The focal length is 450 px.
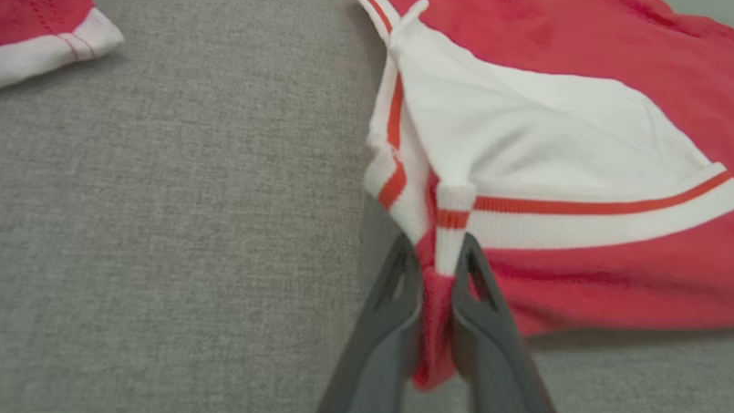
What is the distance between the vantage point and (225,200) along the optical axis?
0.140m

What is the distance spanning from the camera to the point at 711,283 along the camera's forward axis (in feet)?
0.462

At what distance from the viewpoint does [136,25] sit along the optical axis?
18.0 cm

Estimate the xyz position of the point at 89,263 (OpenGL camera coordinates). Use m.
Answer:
(-0.072, -0.015, -0.123)

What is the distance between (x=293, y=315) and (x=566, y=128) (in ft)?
0.360

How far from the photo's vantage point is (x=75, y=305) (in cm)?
11.7

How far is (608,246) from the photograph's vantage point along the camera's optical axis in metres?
0.136

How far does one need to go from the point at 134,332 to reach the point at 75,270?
0.077ft

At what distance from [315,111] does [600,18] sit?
0.204 m

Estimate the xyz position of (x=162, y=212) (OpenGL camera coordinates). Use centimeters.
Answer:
(-5.8, -0.2, -13.5)

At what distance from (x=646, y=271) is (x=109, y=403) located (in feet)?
0.512

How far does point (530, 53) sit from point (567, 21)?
5.6cm

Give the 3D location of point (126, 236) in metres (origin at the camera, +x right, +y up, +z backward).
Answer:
(-0.065, -0.008, -0.129)

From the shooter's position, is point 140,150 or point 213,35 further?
point 213,35

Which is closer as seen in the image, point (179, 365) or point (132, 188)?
point (179, 365)

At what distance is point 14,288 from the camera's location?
0.117m

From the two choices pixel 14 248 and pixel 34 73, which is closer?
pixel 14 248

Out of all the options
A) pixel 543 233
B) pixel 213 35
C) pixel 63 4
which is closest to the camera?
pixel 543 233

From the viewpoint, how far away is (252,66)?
177 millimetres

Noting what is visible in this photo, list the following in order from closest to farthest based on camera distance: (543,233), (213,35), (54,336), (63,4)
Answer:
(54,336) → (543,233) → (63,4) → (213,35)

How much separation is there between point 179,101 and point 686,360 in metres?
0.194

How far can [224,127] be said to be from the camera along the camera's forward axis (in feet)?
0.514

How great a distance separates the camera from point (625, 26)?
0.863 feet
